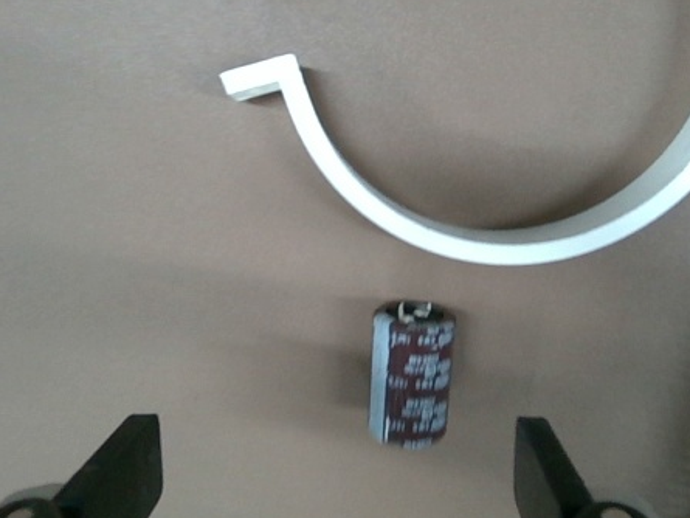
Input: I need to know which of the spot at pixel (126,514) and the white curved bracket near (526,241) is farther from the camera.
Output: the white curved bracket near (526,241)
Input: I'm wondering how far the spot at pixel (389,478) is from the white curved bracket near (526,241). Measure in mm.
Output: 116 millimetres
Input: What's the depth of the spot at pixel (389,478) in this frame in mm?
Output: 253 millimetres
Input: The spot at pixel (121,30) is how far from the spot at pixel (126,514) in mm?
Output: 167 millimetres
